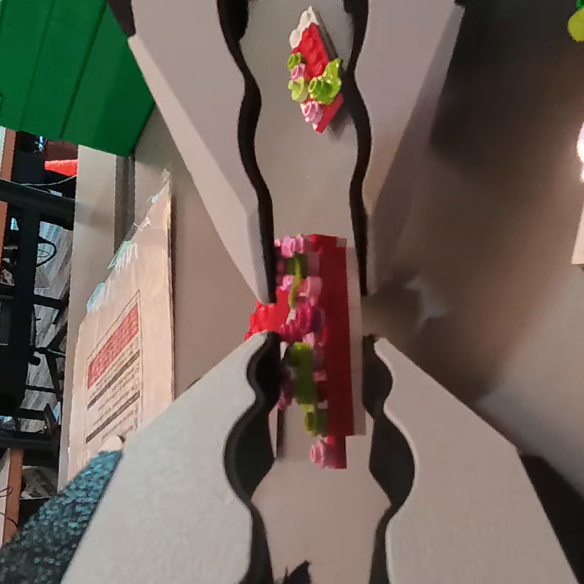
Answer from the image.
- camera-nearest of point (463, 300) and point (520, 420): Point (520, 420).
- straight-line distance point (520, 420) to point (463, 300): 0.037 m.
- point (15, 136) → point (299, 228) length: 2.159 m.
- camera range to point (299, 228): 0.227 m.
